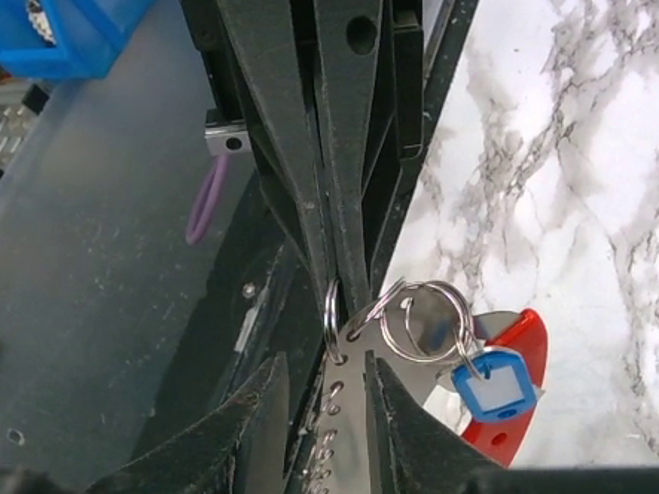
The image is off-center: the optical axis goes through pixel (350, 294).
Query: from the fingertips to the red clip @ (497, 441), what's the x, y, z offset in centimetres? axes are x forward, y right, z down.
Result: (4.0, 5.4, 2.8)
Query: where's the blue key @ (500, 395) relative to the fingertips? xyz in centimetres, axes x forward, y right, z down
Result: (2.5, 5.1, 1.0)
